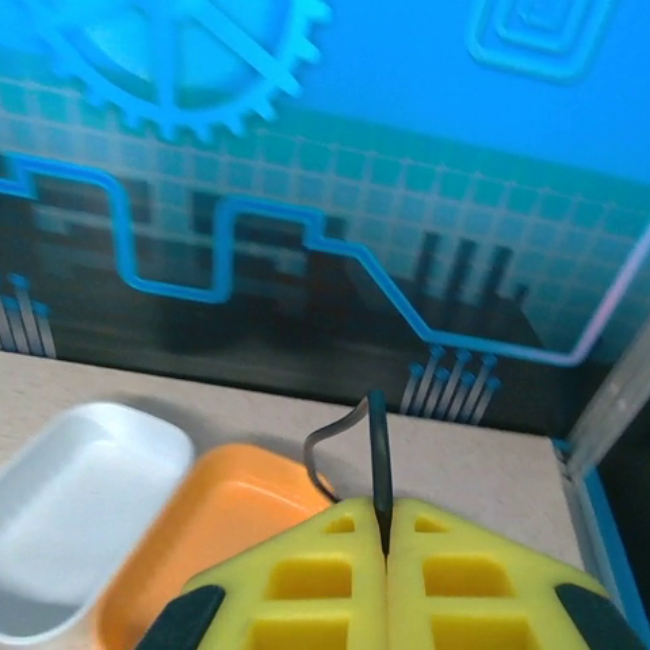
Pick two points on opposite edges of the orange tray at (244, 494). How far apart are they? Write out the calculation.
Physical size ≈ 22.1 cm
Edge pixels: (102, 600), (291, 462)
Size in the image = √((291 - 102)² + (600 - 462)²) = 234 px
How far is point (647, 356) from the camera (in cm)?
67.1
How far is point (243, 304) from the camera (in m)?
0.67
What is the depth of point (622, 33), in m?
0.47
